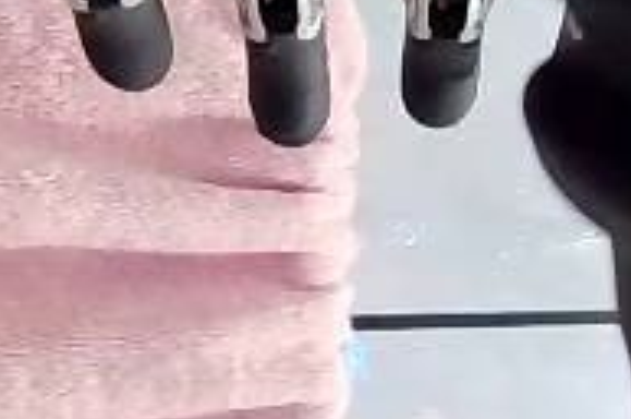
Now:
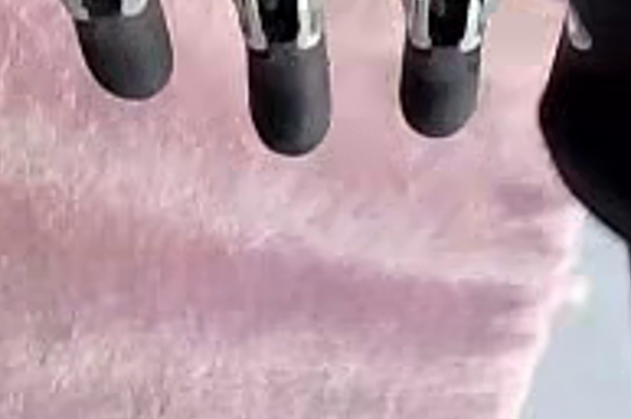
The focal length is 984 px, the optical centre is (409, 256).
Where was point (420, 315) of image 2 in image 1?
out of view
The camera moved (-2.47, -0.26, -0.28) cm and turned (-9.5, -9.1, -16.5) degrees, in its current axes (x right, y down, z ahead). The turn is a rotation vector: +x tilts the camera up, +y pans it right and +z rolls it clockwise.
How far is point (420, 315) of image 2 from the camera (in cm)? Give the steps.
In image 1: out of view, so can't triangulate
Estimated depth ~ 28.5 cm
